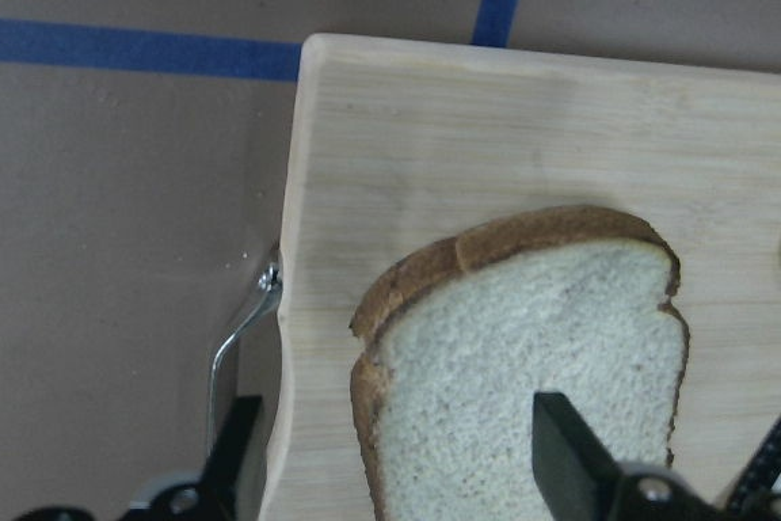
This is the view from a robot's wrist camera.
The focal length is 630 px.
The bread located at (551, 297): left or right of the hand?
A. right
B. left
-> A. right
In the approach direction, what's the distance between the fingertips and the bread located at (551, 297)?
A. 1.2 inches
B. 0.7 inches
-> B. 0.7 inches
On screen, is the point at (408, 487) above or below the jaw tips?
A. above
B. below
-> B. below
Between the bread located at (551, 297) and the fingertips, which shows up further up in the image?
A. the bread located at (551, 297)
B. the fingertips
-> A. the bread located at (551, 297)
